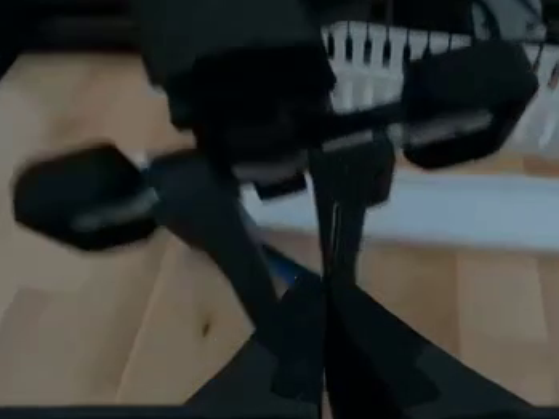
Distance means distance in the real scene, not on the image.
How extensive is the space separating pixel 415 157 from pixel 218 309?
0.464ft

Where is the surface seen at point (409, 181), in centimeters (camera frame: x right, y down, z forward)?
(8.1, -1.7, 32.6)

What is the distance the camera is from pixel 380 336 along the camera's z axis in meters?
0.076

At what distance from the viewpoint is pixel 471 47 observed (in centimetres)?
18.0

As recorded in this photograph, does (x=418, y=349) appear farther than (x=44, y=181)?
No

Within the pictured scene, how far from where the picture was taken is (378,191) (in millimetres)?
188

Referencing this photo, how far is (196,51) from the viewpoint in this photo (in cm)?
13.9

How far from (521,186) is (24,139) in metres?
0.355

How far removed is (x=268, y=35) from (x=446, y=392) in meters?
0.104

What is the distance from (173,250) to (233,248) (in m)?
0.154

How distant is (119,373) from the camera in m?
0.275

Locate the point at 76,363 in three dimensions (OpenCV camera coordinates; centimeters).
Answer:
(-11.0, 8.4, 28.1)

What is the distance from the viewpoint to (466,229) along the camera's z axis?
0.301 meters

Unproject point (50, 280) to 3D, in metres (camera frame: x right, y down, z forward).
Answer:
(-0.140, 0.043, 0.315)

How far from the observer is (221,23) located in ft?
0.455

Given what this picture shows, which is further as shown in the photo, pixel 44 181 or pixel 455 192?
pixel 455 192

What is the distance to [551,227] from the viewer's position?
0.295 metres

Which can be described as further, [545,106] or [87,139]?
[87,139]

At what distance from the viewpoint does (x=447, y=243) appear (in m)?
0.300

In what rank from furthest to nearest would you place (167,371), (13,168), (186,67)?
(13,168) → (167,371) → (186,67)

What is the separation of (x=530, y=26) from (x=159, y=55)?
323 millimetres

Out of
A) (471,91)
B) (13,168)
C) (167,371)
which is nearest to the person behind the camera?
(471,91)

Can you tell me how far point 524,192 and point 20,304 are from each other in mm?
308
